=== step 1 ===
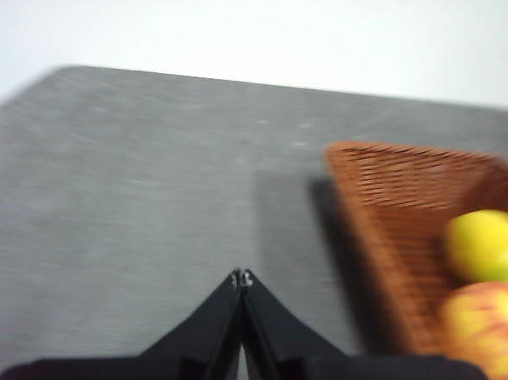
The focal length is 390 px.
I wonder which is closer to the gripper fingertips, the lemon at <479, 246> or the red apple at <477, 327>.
red apple
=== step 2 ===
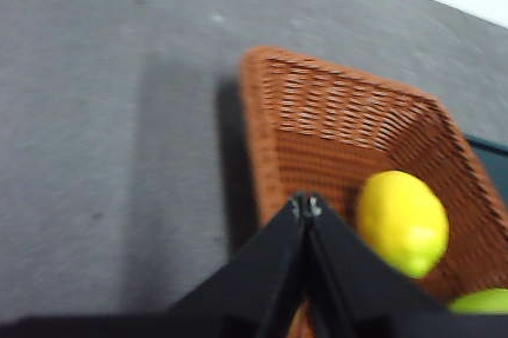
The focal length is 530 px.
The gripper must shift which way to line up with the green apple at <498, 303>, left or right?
right
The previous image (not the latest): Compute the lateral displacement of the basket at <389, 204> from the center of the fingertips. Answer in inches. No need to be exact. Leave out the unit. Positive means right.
6
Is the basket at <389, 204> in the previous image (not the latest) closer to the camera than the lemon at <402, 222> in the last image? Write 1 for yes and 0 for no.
0
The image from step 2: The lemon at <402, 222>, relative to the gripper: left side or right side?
right
